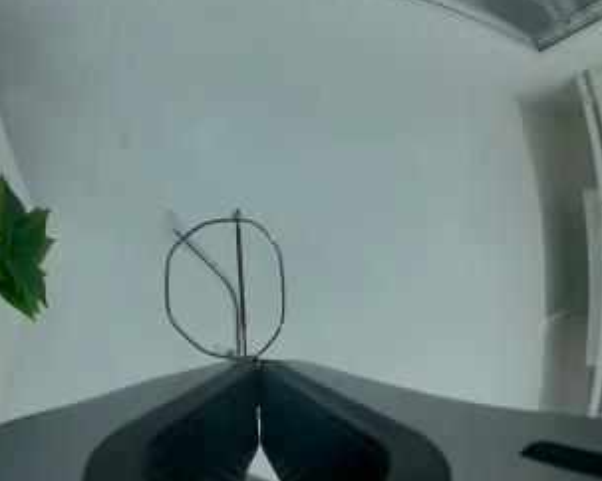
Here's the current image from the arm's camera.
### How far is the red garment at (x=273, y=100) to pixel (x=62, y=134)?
can't see any red garment

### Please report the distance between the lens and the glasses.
not in frame

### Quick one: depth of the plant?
28.3 cm

